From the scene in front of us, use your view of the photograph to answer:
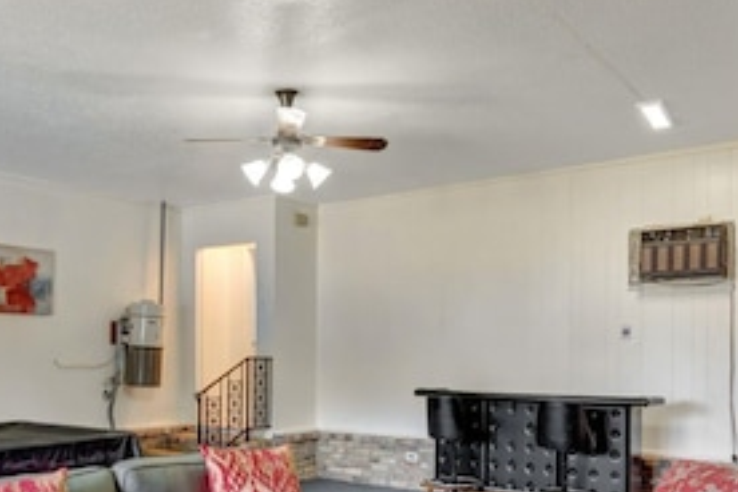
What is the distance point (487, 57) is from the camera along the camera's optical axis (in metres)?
4.29

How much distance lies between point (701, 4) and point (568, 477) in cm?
375

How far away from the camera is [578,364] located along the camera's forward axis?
21.8 feet

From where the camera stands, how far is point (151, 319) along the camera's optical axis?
24.3 feet

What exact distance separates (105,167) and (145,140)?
3.16 ft

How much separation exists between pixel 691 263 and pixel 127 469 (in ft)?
14.9

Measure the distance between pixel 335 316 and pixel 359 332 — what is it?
13.7 inches

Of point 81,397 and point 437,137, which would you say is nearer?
point 437,137

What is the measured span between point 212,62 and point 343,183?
123 inches

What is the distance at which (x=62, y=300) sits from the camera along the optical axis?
701 cm

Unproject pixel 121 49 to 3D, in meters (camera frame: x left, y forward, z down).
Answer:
(1.29, 4.03, -1.00)

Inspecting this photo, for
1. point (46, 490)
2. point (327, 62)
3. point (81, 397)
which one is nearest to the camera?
point (46, 490)

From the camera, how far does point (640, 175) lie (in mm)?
6544

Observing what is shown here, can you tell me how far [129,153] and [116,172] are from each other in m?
0.68

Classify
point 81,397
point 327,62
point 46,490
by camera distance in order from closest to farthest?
point 46,490
point 327,62
point 81,397

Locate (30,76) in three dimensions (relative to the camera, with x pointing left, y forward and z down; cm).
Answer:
(193, 436, -95)

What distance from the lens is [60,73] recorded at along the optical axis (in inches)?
171

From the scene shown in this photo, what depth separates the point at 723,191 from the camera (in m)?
6.19

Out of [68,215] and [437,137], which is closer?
[437,137]

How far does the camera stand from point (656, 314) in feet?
20.9

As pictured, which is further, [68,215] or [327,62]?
[68,215]

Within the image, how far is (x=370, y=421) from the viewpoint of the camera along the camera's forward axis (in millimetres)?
7714

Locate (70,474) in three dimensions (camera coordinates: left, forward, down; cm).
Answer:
(133, 322, 101)
